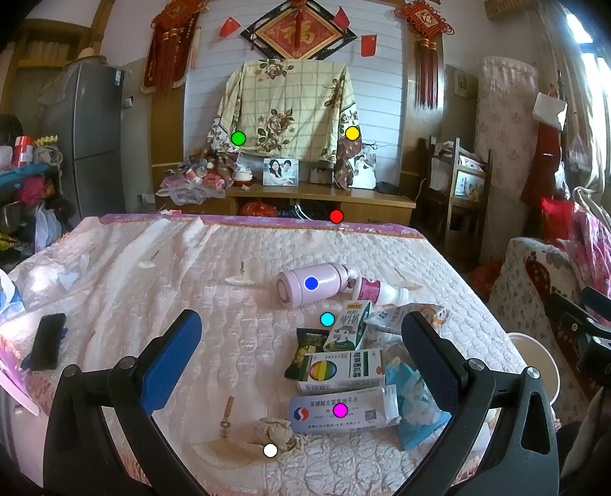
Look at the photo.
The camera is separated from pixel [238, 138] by 1.565 m.
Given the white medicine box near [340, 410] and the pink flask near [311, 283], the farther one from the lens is the pink flask.
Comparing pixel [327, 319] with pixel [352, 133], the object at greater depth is pixel [352, 133].
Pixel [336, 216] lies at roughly 1.617 m from the camera.
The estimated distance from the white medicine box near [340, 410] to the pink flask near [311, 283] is 0.235 m.
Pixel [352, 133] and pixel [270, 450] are 1.678 m apart.
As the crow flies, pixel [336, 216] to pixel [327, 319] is 1.267 m.
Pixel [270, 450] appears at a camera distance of 0.171 m.
